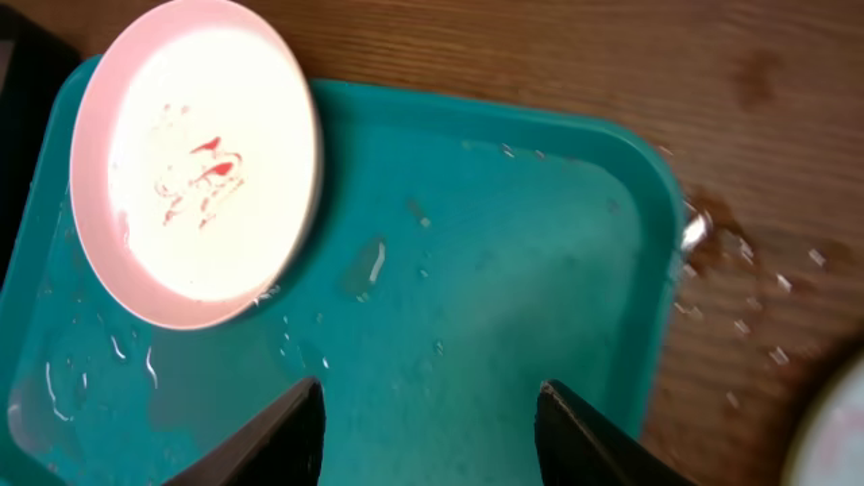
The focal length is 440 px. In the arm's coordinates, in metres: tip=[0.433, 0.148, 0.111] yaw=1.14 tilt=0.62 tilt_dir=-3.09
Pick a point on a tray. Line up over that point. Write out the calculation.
Tray: pixel (513, 282)
Spot straight below the gripper: (507, 342)
Offset right in the picture ≈ 0.004 m
Offset up in the picture ≈ 0.028 m
Picture right, in the arm's axes = (cos(yaw), sin(yaw)) = (cos(1.14), sin(1.14)) = (0.418, 0.909)
Picture up, in the arm's axes = (-sin(yaw), cos(yaw)) = (-0.909, 0.418)
Move = offset right × picture right + offset up × picture up = 0.004 × (0.418, 0.909) + 0.028 × (-0.909, 0.418) = (-0.024, 0.015) m
Target = tip + move = (0.433, 0.148) + (-0.024, 0.015) = (0.409, 0.163) m
Length of the move = √((-0.024)² + 0.015²) = 0.028 m
Lined up before the move (within 0.02 m)? 0.028 ≥ 0.02, so no
